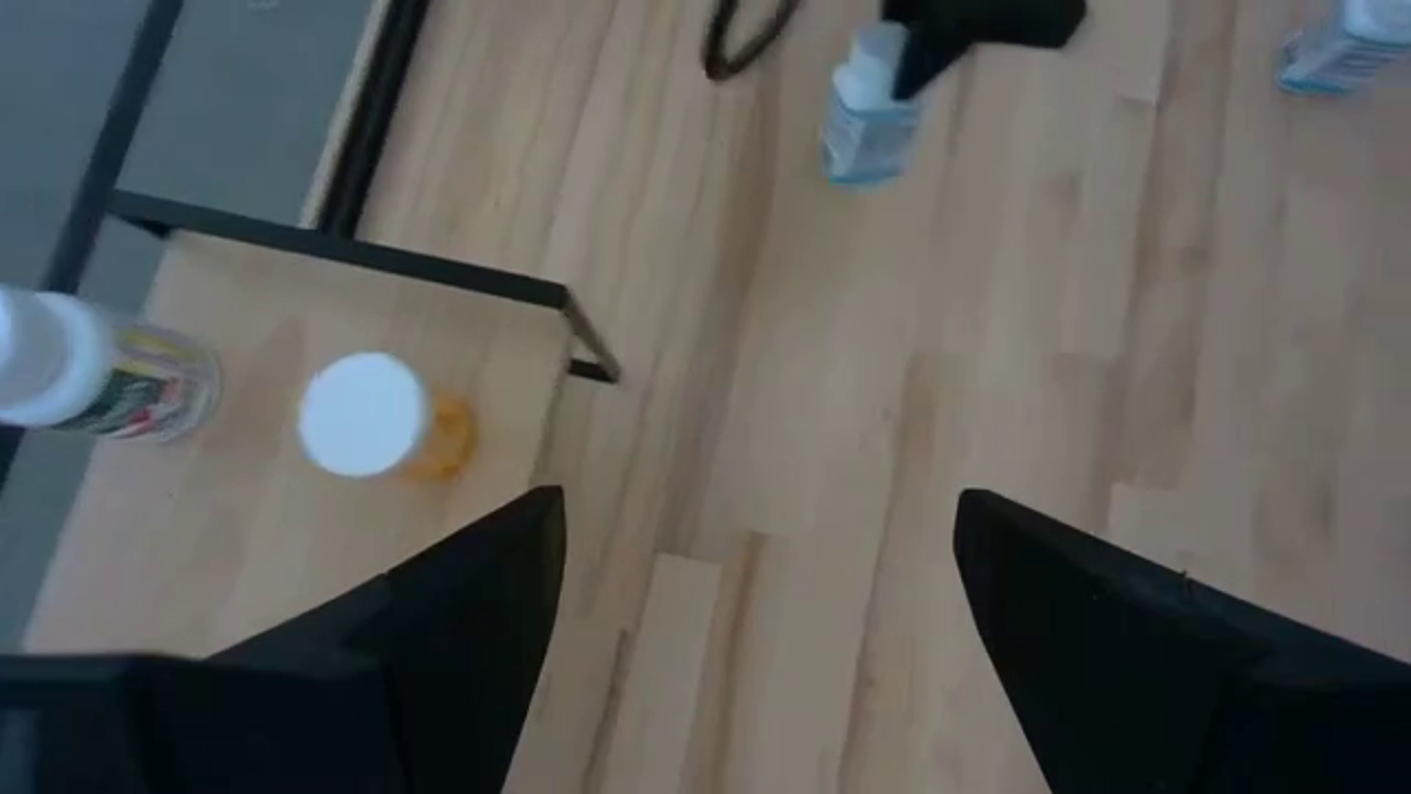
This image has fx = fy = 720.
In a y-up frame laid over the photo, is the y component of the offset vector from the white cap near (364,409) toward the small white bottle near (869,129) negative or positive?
positive

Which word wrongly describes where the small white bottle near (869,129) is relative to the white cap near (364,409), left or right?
left

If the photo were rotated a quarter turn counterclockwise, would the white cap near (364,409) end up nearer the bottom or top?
bottom

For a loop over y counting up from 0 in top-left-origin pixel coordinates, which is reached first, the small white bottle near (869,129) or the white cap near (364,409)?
the small white bottle

